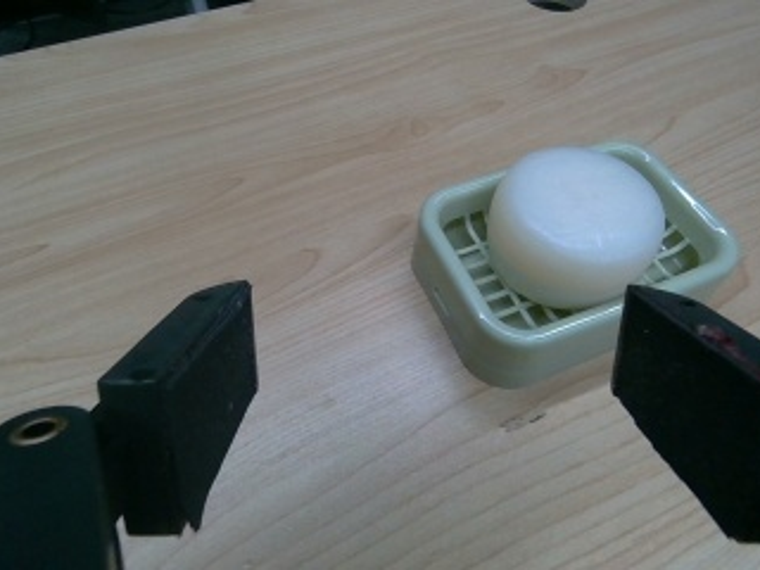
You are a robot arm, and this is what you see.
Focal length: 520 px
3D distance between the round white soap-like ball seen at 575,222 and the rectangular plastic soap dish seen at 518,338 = 49 millimetres
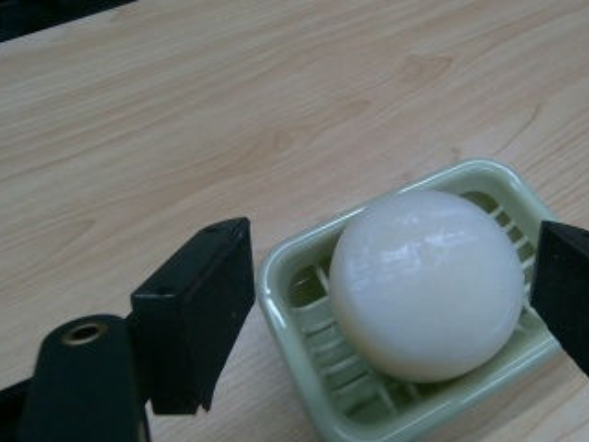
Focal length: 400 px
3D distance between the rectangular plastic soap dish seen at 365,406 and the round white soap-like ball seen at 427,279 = 51 millimetres
